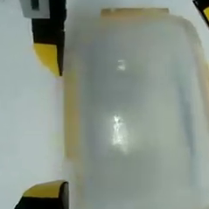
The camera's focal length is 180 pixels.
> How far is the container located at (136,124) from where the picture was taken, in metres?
0.184
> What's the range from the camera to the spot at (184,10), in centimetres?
23.2
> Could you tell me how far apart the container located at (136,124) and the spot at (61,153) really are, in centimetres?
8.5
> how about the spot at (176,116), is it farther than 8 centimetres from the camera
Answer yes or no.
Yes
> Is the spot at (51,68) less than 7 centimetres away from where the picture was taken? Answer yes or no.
No
